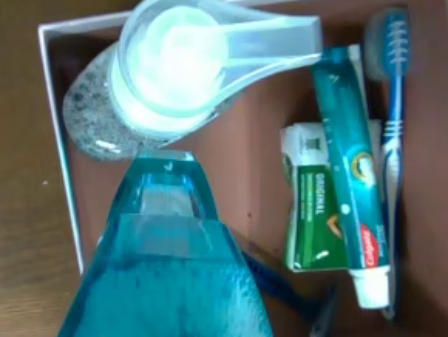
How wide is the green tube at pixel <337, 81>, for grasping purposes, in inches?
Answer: 0.8 inches
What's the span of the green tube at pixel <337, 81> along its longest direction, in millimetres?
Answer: 145 millimetres
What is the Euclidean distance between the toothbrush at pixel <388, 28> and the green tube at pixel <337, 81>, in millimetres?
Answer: 36 millimetres
